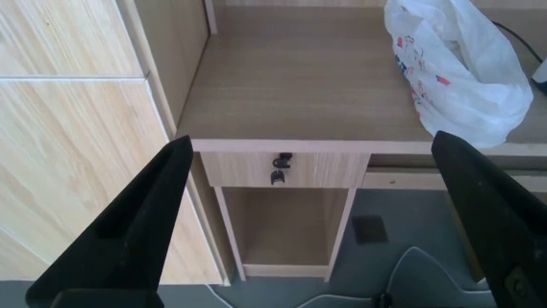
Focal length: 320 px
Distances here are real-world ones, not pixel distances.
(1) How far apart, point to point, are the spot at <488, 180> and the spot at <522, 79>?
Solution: 553 mm
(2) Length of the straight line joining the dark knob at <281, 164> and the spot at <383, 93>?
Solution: 226 mm
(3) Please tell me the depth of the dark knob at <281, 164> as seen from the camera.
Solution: 524 mm
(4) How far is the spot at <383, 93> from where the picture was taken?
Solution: 559 mm
